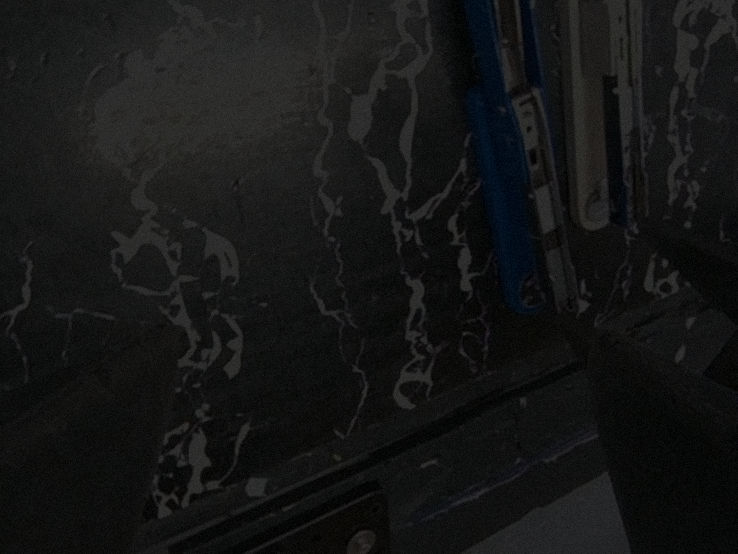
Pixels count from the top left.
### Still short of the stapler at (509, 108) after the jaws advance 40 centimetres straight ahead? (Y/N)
N

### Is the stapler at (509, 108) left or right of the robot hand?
right

